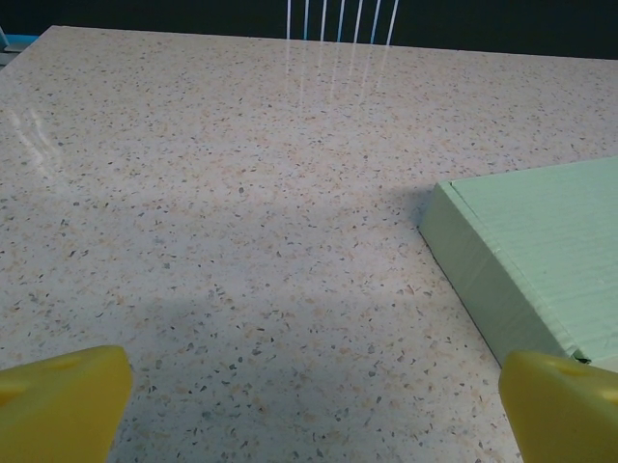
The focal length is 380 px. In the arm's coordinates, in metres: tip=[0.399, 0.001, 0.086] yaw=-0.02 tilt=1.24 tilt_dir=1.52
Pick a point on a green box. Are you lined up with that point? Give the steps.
Green box: pixel (541, 251)
Going straight down, the gripper lands at: (298, 448)
Offset right in the picture: about 0.106 m
Offset up in the picture: about 0.073 m
Picture right, in the arm's axes = (cos(yaw), sin(yaw)) = (cos(-0.02), sin(-0.02)) = (1.000, -0.020)
Picture up, in the arm's axes = (-sin(yaw), cos(yaw)) = (0.020, 1.000)
Move = offset right * picture right + offset up * picture up = 0.106 * (1.000, -0.020) + 0.073 * (0.020, 1.000) = (0.107, 0.071) m
Target = tip + move = (0.399, 0.001) + (0.107, 0.071) = (0.506, 0.072) m
Distance to move = sqrt(0.107^2 + 0.071^2) = 0.128 m
Lined up (within 0.02 m)? 0.128 >= 0.02, so no
